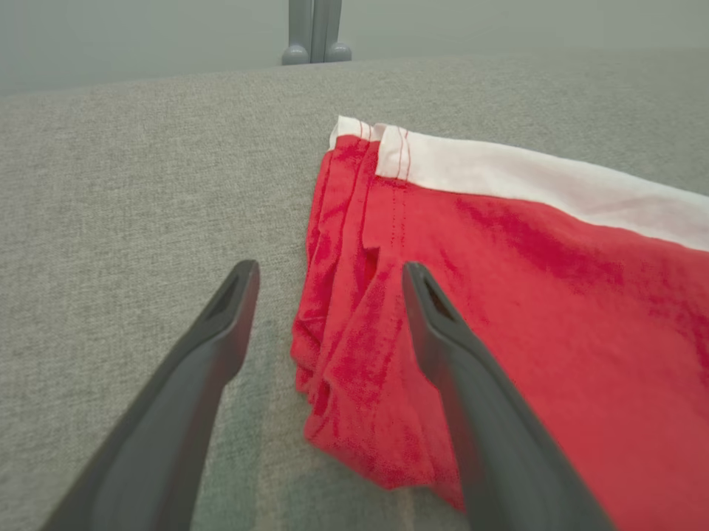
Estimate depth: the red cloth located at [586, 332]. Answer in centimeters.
13.6cm
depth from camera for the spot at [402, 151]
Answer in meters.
0.168m
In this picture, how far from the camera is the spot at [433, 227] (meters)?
0.156m
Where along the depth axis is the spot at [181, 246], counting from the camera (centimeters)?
14.2cm
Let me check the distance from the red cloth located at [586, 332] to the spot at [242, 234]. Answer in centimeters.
13.6cm
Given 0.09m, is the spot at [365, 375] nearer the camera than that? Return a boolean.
false
